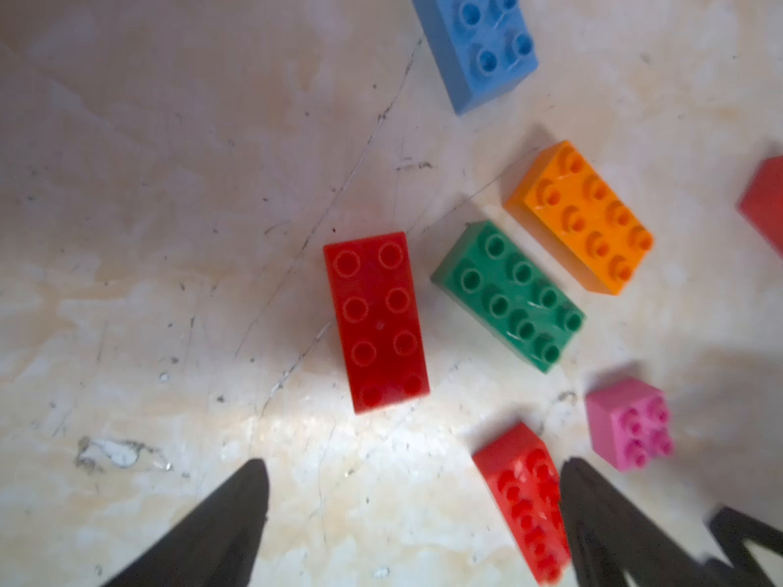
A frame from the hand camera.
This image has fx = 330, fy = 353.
Looking from the bottom of the picture upward, is the blue brick at (477, 51) seen later than the pink square? Yes
In the camera image, which one lacks the other on its right side: the pink square or the blue brick at (477, 51)? The pink square
Which one, the blue brick at (477, 51) or the pink square, is not the rightmost of the two? The blue brick
Zoomed in at the top of this image and scrolling down, which of the pink square or the blue brick at (477, 51) comes into view first? The blue brick
